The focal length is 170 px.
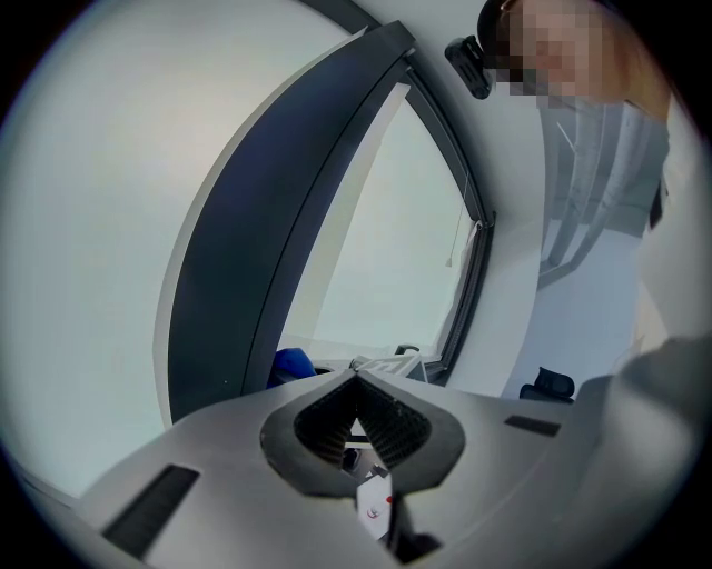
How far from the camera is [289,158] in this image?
0.128 metres

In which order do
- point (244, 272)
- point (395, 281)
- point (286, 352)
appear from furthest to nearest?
point (395, 281) > point (286, 352) > point (244, 272)

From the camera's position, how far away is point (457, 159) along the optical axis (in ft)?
1.403

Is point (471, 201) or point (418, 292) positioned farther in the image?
point (471, 201)

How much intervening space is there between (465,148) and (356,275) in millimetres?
574

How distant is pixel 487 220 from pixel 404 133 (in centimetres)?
64.6

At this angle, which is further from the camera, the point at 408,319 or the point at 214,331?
the point at 408,319

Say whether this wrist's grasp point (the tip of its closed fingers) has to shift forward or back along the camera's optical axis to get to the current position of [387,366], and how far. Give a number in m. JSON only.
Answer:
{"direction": "forward", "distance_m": 0.044}

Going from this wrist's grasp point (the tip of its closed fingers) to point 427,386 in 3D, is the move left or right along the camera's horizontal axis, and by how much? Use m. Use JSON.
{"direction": "right", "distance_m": 0.031}

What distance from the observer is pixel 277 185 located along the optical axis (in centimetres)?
12.9

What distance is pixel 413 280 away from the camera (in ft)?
1.593

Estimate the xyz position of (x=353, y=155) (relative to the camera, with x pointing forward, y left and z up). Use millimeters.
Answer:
(195, 1, 180)

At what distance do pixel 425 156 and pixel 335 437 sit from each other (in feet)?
2.061

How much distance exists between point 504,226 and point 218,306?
112.6 centimetres

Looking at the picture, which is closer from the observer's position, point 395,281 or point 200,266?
point 200,266

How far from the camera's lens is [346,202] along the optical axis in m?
0.295

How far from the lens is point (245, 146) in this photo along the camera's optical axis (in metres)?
0.101

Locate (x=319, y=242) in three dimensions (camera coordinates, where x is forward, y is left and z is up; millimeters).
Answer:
(281, 59, 75)

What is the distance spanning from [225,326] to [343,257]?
0.764 ft

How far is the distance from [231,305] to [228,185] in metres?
0.101

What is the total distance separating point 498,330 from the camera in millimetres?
607

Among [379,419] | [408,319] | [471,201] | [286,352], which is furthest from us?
[471,201]

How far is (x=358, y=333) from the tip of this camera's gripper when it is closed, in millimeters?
290

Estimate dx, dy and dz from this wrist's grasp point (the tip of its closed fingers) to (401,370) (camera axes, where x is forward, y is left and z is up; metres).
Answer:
(0.023, -0.032, -0.020)

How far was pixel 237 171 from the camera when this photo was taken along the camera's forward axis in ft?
0.343

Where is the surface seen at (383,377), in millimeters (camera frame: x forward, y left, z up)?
(91, -17, -54)

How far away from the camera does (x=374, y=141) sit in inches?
11.69
